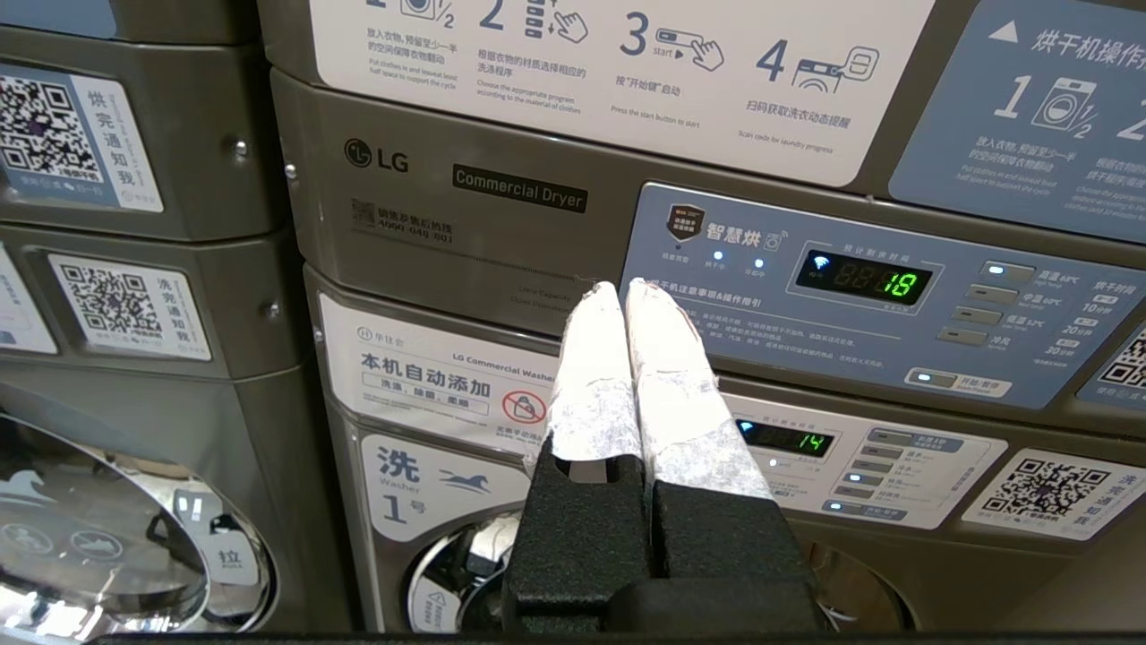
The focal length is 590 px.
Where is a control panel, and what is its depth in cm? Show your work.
Position in the image: (877, 295)
Opposite edges: (626, 258), (1100, 344)
Span in pixels = sqrt((1100 - 626)**2 + (344 - 258)**2) = 482 px
Physical span ~ 27.9 cm
Depth = focal length * physical span / span in pixels = 590 * 27.9 / 482 = 34.2 cm
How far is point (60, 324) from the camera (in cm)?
45.0
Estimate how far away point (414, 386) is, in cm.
42.8
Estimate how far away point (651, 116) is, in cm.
28.4
